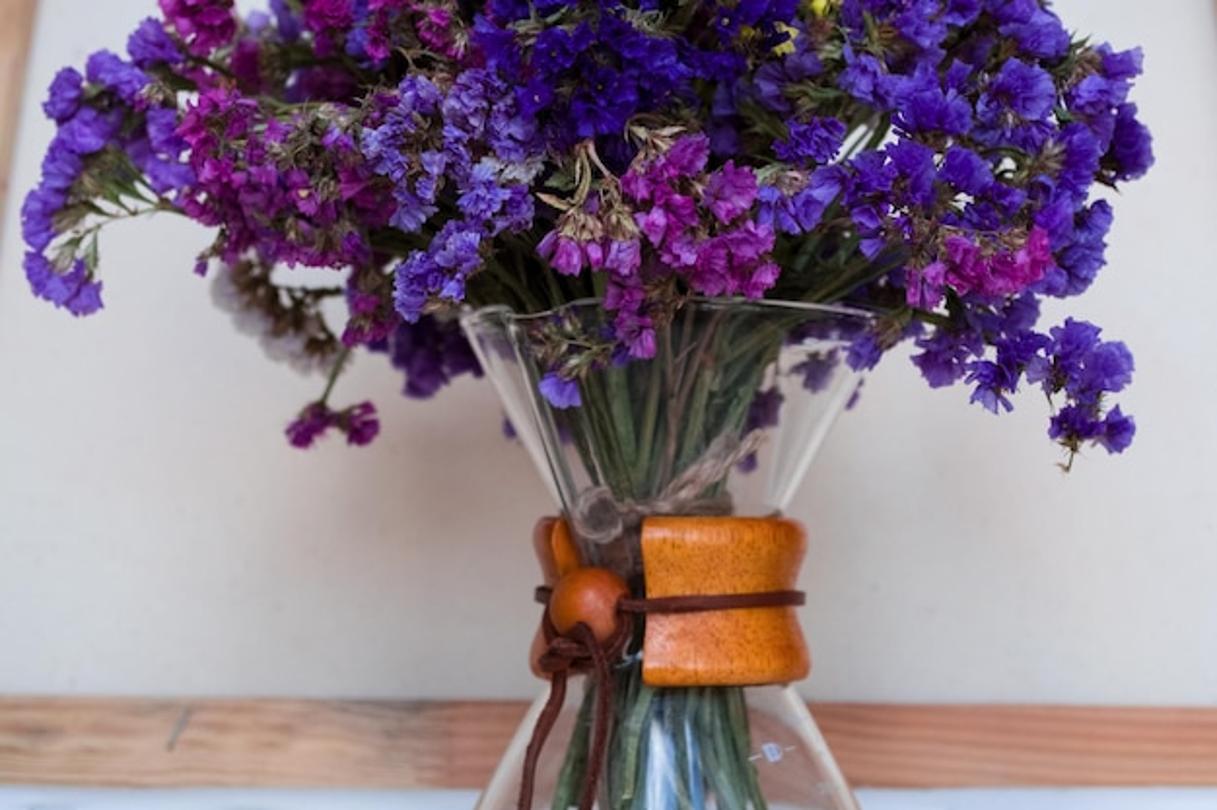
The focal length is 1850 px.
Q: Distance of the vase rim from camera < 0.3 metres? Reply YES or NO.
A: NO.
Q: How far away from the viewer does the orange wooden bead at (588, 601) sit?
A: 0.542 metres.
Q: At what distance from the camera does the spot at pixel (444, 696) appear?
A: 0.751 metres.
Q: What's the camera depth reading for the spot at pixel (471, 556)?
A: 0.766 metres.
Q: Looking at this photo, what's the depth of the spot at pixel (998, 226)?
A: 0.491 metres.
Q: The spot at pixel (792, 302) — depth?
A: 0.551 metres.
